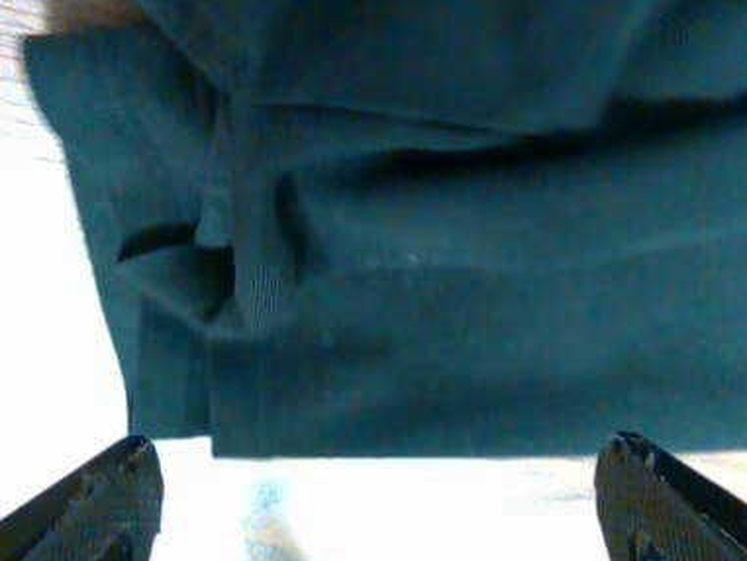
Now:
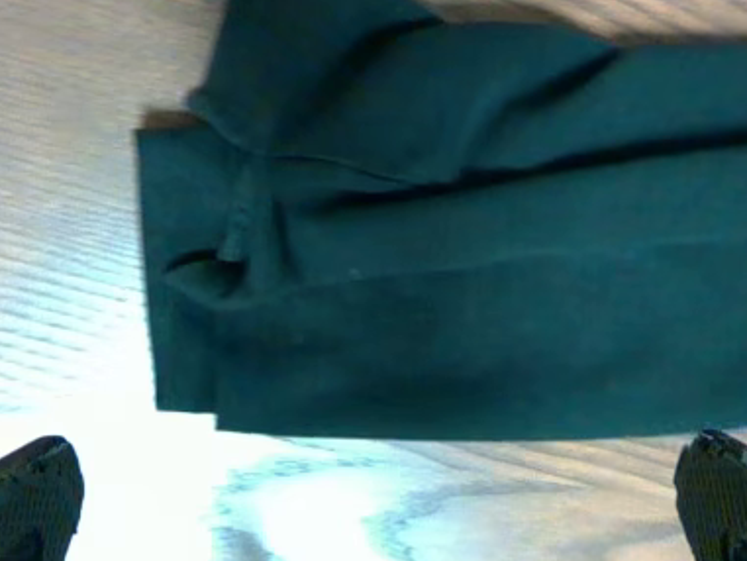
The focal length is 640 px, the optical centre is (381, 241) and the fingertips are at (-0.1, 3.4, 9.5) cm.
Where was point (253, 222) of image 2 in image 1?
[245, 196]
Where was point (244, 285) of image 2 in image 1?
[234, 300]
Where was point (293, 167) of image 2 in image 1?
[301, 119]
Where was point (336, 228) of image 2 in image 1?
[384, 208]
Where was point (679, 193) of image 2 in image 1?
out of view
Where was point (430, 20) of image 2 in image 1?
out of view
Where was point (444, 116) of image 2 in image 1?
[586, 8]
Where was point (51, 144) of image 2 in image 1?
out of view
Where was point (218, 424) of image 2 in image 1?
[216, 450]
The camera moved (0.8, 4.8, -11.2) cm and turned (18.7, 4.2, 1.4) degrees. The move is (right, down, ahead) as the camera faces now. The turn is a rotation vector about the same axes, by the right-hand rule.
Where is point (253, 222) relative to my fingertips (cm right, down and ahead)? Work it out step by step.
Match in image 1: (245, 196)
Lens distortion: small
With the camera's turn undone = (245, 196) rotated by (-18.7, -4.2, -1.4) degrees = (191, 414)
Shift in y = 414 - 222 = 192 px
Pixels from centre = 414 - 241 = 173 px
Depth = (focal length × move down - pixels from centre × move ahead) / shift = (640 × 4.8 - 173 × (-11.2)) / 192 = (3072 - (-1937.6)) / 192 = 5009.6 / 192 = 26.1 cm
Right of the camera = (x - centre x) × depth / focal length = (253 - 381) × 26.1 / 640 = -5.2 cm
Down from the camera = (y - centre y) × depth / focal length = (222 - 241) × 26.1 / 640 = -0.8 cm
Offset = (right, down, depth) - fingertips = (-5.2, -0.8, 26.1) - (-0.1, 3.4, 9.5) = (-5.1, -4.2, 16.6) cm
Is that point where the fingertips would close? no
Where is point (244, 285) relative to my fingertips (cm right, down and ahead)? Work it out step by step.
Match in image 1: (234, 300)
Lens distortion: small
With the camera's turn undone = (234, 300) rotated by (-18.7, -4.2, -1.4) degrees = (172, 534)
Shift in y = 534 - 285 = 249 px
Pixels from centre = 534 - 241 = 293 px
Depth = (focal length × move down - pixels from centre × move ahead) / shift = (640 × 4.8 - 293 × (-11.2)) / 249 = (3072 - (-3281.6)) / 249 = 6353.6 / 249 = 25.5 cm
Right of the camera = (x - centre x) × depth / focal length = (244 - 381) × 25.5 / 640 = -5.5 cm
Down from the camera = (y - centre y) × depth / focal length = (285 - 241) × 25.5 / 640 = 1.8 cm
Offset = (right, down, depth) - fingertips = (-5.5, 1.8, 25.5) - (-0.1, 3.4, 9.5) = (-5.4, -1.6, 16.0) cm
Is that point where the fingertips would close? no
